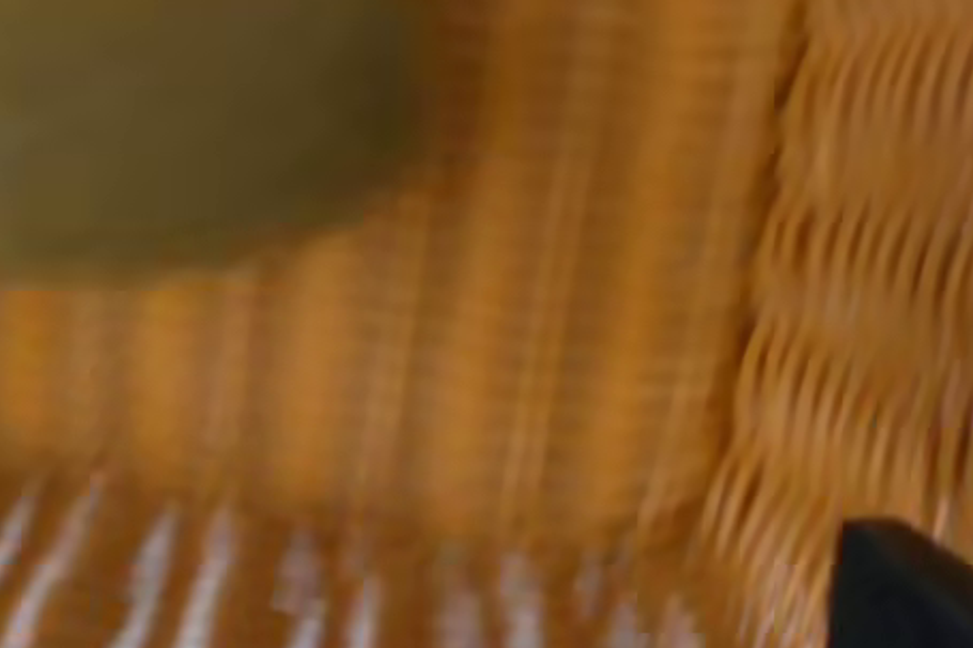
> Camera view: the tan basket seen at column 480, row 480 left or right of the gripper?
Right.
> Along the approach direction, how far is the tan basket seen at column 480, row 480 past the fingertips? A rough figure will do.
0.11 metres.
